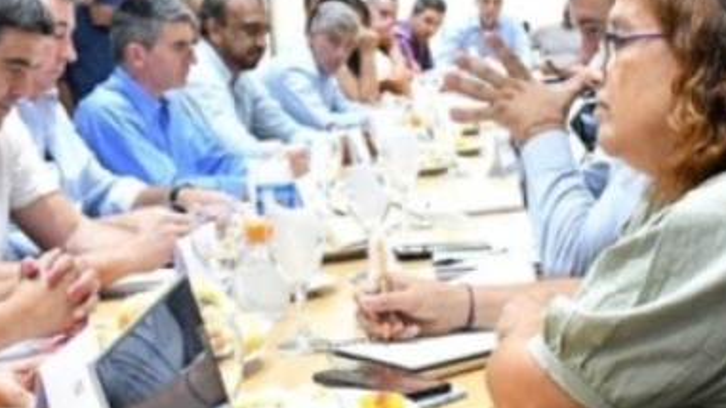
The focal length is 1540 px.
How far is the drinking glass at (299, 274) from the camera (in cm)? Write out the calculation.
Edges: (295, 208), (301, 352)
Actual size ≈ 23.2 cm
Apparent size = √((301 - 295)² + (352 - 208)²) = 144 px
Depth = focal length · actual size / apparent size = 1540 · 23.2 / 144 = 248.1 cm
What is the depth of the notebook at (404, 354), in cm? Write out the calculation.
Edges: (336, 355), (496, 343)
Actual size ≈ 23.3 cm
Apparent size = √((496 - 336)² + (355 - 343)²) = 160 px
Depth = focal length · actual size / apparent size = 1540 · 23.3 / 160 = 224.3 cm
